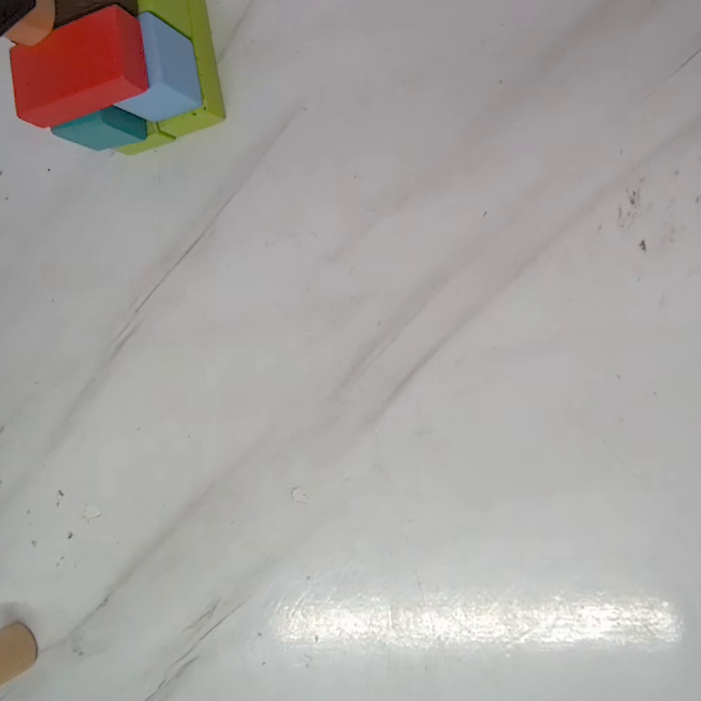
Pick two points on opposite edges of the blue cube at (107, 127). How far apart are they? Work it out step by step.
True size ≈ 3.8 cm
Opposite edges: (65, 138), (144, 119)
Size in pixels = √((144 − 65)² + (138 − 119)²) = 81 px
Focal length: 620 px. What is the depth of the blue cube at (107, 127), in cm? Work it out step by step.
Distance from the camera = focal length × true size ÷ size in pixels = 620 × 3.8 ÷ 81 = 29.1 cm
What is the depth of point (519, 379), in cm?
28.3
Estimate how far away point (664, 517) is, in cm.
27.1
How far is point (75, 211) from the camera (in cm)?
34.6
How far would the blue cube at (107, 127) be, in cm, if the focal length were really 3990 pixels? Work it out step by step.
Distance from the camera = focal length × true size ÷ size in pixels = 3990 × 3.8 ÷ 81 = 187.2 cm
